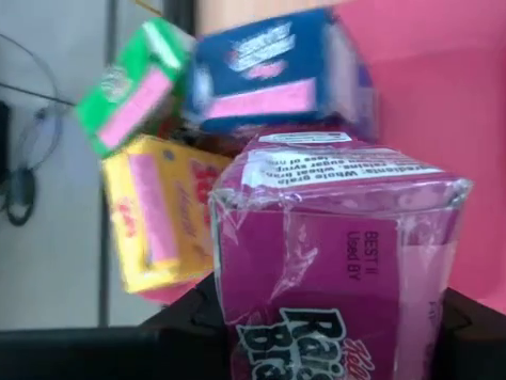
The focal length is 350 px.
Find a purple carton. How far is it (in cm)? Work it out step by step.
Position in the image: (334, 212)
Edge pixels: (216, 256), (452, 256)
Size in the image = 452 - 216 = 236 px
Actual size ≈ 3.9 cm
Depth = focal length × actual size / size in the image = 350 × 3.9 / 236 = 5.8 cm
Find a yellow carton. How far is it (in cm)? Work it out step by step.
Position in the image: (161, 174)
Edge pixels: (162, 140), (187, 280)
Size in the image = √((187 - 162)² + (280 - 140)²) = 142 px
Actual size ≈ 7.4 cm
Depth = focal length × actual size / size in the image = 350 × 7.4 / 142 = 18.2 cm
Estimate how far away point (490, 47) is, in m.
0.218
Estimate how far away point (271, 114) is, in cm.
14.7
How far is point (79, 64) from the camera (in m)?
1.702
